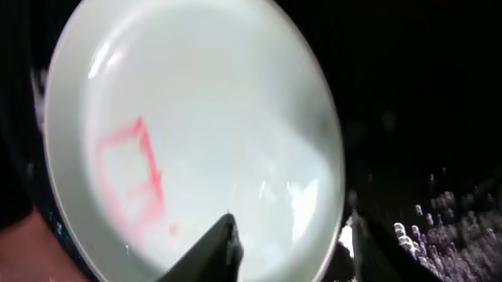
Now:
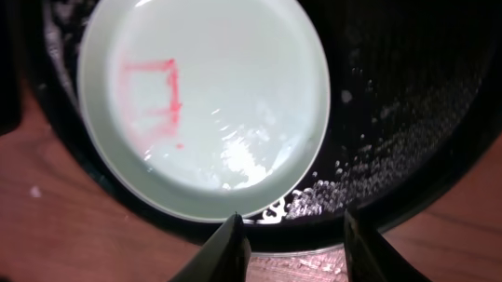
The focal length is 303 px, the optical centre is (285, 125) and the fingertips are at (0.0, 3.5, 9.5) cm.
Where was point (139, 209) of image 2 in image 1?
out of view
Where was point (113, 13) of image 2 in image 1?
[71, 82]
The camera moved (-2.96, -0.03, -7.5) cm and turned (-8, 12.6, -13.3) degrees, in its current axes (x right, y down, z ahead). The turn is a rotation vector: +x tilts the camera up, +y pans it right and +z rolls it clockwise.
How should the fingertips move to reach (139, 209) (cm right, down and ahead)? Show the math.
In image 1: out of view, so can't triangulate
Depth ≈ 24.4 cm
Right of the camera ≈ -11.9 cm
Down from the camera ≈ 6.9 cm
Offset = (right, down, depth) - fingertips = (-11.9, 6.9, 24.4) - (0.0, 3.5, 9.5) = (-11.9, 3.4, 14.9) cm
Between the fingers? no
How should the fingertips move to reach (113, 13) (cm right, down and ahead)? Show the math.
In image 1: (71, 82)
Lens distortion: small
Corrected for the turn = (71, 82) rotated by (8, -12.6, 13.3) degrees = (-37, -48)
Parallax in x = -37 - 113 = -150 px
Pixels from centre = -37 - 285 = -322 px
Depth = (focal length × move right - pixels from centre × move ahead) / parallax = (303 × (-2.96) - (-322) × (-7.5)) / (-150) = (-896.88 - 2415) / (-150) = -3311.88 / (-150) = 22.1 cm
Right of the camera ≈ -12.7 cm
Down from the camera ≈ -8.3 cm
Offset = (right, down, depth) - fingertips = (-12.7, -8.3, 22.1) - (0.0, 3.5, 9.5) = (-12.7, -11.8, 12.6) cm
Between the fingers? no
